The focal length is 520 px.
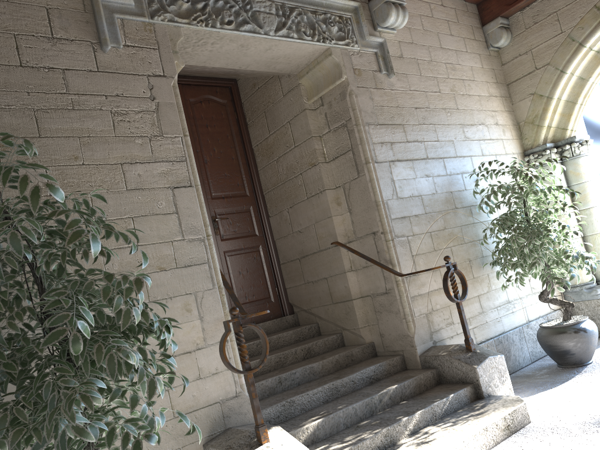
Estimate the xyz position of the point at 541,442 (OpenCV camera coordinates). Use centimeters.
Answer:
(117, 93, 251)

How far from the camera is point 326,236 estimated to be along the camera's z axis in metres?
3.82

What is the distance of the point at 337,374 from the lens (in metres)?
3.33

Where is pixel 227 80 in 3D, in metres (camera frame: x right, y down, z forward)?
(-0.62, -1.43, 4.40)

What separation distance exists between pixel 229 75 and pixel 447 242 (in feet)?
6.93

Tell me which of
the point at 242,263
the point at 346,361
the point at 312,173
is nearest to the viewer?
the point at 346,361

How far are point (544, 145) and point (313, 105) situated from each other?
2.18 meters

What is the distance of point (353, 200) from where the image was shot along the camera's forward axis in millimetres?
3672

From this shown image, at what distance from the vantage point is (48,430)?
4.41 feet

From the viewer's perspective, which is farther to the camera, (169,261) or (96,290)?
(169,261)

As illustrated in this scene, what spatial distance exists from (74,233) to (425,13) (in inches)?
148

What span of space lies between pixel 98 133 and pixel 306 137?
5.67 ft

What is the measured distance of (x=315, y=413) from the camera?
2.85 m

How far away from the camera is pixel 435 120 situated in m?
4.04

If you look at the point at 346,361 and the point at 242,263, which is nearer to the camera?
the point at 346,361

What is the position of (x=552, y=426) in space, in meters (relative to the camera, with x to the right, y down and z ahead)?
(1.30, 0.92, 2.68)

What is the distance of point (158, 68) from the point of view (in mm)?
2715

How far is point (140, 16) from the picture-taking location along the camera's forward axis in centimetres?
269

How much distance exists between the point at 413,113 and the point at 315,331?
5.98ft

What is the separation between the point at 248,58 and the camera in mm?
3402

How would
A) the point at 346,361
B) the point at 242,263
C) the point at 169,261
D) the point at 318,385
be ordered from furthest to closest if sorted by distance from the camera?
the point at 242,263 → the point at 346,361 → the point at 318,385 → the point at 169,261

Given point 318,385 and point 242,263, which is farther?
point 242,263

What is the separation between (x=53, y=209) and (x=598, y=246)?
4.41m
